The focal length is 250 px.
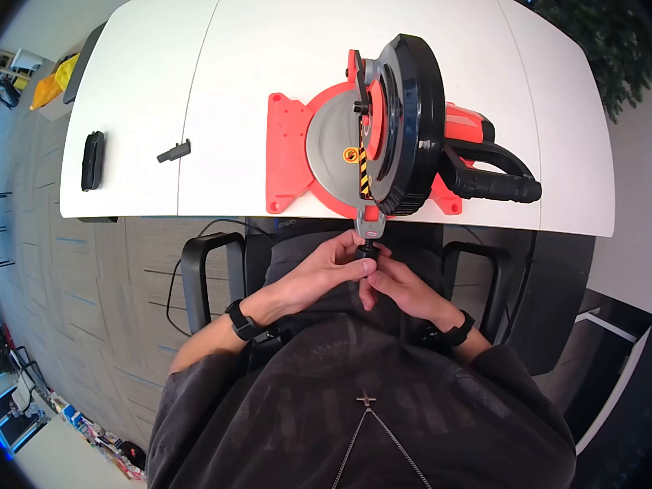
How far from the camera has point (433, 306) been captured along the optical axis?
1.032 feet

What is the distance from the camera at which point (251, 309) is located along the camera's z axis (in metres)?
0.32

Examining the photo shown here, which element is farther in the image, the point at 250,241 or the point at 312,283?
the point at 250,241

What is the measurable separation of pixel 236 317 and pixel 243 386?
96 mm

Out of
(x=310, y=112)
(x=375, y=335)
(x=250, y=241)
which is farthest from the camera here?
(x=250, y=241)

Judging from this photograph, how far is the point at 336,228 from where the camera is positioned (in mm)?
449

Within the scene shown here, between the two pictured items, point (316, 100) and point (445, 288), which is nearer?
point (316, 100)

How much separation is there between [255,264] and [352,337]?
0.31 metres

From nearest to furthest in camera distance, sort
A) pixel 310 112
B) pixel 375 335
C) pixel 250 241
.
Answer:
1. pixel 310 112
2. pixel 375 335
3. pixel 250 241

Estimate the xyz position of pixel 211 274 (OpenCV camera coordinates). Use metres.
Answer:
(-0.584, 0.154, 1.178)

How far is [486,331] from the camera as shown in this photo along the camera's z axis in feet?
1.25

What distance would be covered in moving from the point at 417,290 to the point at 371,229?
106 mm

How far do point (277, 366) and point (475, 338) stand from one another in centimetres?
30.1

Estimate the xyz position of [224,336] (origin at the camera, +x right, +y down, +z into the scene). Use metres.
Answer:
(-0.144, 0.131, 0.320)

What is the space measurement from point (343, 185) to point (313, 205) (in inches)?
2.39

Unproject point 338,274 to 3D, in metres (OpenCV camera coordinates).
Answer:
(0.015, 0.035, 0.295)

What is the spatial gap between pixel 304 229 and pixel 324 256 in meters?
0.14

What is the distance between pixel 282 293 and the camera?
308 mm

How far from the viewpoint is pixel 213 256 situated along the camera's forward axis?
3.818ft

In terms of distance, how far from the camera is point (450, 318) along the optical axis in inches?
12.66

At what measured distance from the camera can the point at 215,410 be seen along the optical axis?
0.22 meters

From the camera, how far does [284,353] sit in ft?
0.97
